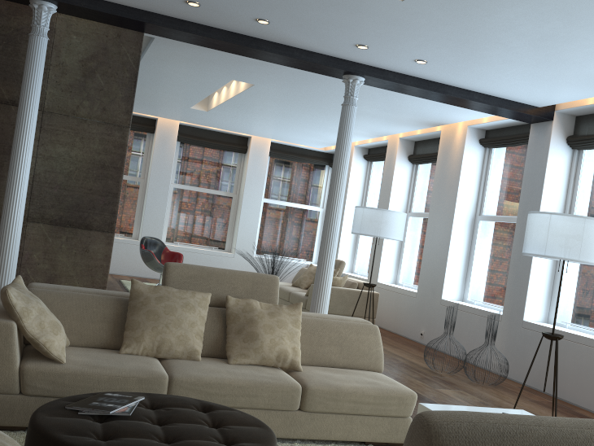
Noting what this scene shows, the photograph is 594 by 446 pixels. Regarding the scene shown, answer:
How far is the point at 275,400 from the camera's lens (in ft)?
13.7

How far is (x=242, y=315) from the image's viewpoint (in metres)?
4.64

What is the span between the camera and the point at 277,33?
6.54 m

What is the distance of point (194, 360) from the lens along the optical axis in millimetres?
4391

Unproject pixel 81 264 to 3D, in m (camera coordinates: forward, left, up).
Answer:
(6.77, 2.00, -0.39)

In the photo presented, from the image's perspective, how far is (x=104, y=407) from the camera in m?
3.13

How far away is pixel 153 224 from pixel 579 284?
8394 millimetres

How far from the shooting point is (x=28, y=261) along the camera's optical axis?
21.7 feet

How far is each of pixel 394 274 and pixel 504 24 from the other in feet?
21.9

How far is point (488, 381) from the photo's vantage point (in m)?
7.55

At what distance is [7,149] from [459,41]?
13.3 feet

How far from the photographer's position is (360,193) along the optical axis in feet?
43.7

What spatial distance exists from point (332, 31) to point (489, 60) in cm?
140

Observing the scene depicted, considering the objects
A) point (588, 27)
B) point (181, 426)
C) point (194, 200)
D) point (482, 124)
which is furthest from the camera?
point (194, 200)

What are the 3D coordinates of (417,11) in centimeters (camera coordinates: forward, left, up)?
(533, -89, 155)

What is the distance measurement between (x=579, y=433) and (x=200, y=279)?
3.50m

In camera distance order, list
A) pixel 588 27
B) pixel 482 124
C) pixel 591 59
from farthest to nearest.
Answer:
pixel 482 124, pixel 591 59, pixel 588 27

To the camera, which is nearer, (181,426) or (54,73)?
(181,426)

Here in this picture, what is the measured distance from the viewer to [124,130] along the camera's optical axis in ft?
22.5

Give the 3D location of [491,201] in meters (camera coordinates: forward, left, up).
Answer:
(9.40, -2.56, 0.28)

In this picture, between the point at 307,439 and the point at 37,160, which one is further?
the point at 37,160

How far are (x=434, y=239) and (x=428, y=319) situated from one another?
3.62ft

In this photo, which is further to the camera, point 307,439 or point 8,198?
point 8,198
